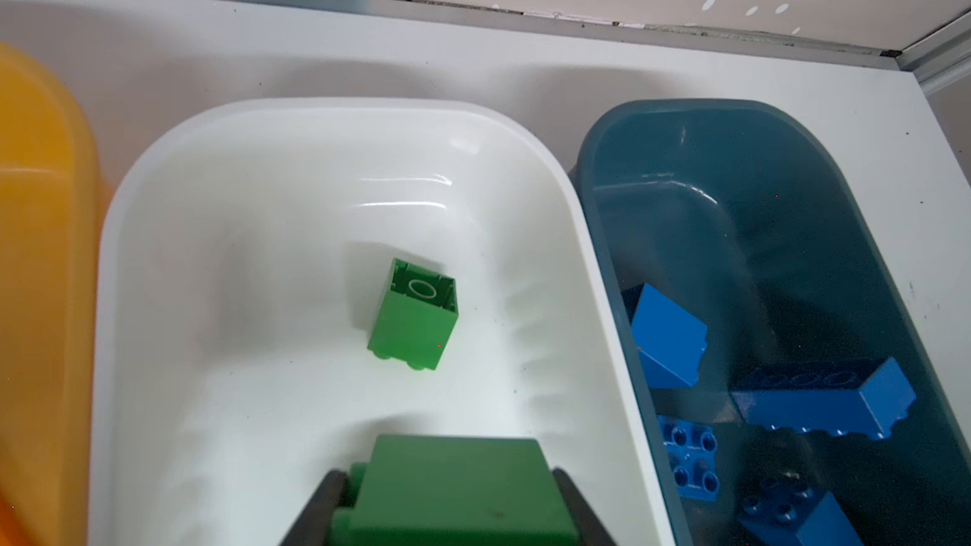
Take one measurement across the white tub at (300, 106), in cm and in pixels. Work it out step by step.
Physical size ≈ 16.5 cm
Edge pixels: (96, 365), (626, 365)
Size in pixels = 626 - 96 = 530 px
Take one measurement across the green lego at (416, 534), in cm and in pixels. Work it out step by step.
Physical size ≈ 4.2 cm
Edge pixels: (329, 534), (578, 534)
Size in pixels = 578 - 329 = 249 px
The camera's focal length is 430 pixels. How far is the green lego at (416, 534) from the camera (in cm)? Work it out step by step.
Distance = focal length * physical size / size in pixels = 430 * 4.2 / 249 = 7.3 cm
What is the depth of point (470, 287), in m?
0.215
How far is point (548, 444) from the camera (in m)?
0.194
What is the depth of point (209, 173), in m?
0.152
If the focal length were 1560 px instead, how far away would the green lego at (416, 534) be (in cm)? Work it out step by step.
Distance = focal length * physical size / size in pixels = 1560 * 4.2 / 249 = 26.3 cm
